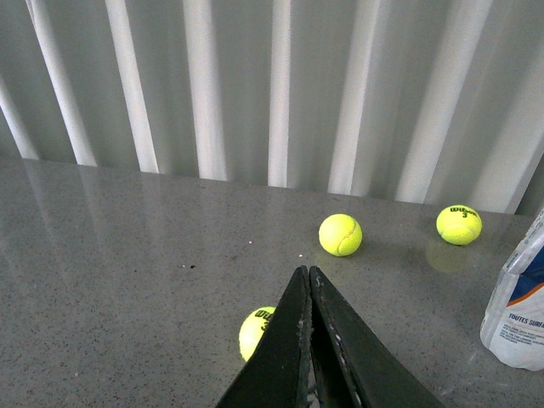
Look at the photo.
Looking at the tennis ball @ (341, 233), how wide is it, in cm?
6.6 centimetres
